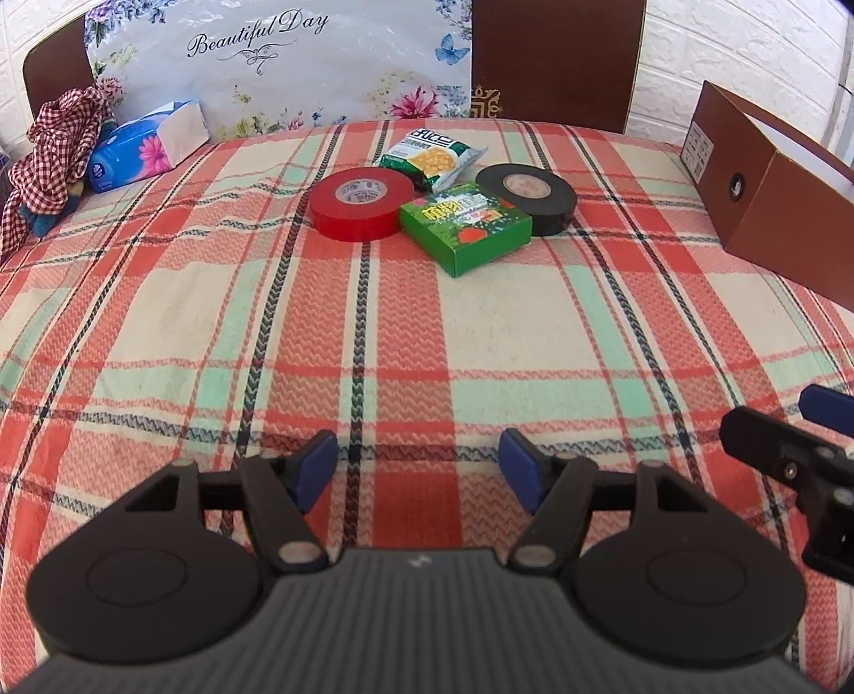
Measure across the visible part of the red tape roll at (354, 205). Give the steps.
Physical size ≈ 6.9 cm
Edge pixels: (309, 209), (413, 199)
Size in pixels = √((413 − 309)² + (209 − 199)²) = 104 px
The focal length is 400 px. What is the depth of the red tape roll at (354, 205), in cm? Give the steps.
Depth = focal length × physical size ÷ size in pixels = 400 × 6.9 ÷ 104 = 26.5 cm
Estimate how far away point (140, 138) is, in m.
0.308
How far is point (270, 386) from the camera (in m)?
0.177
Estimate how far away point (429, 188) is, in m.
0.273
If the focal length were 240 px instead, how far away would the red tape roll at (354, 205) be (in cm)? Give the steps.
Depth = focal length × physical size ÷ size in pixels = 240 × 6.9 ÷ 104 = 15.9 cm
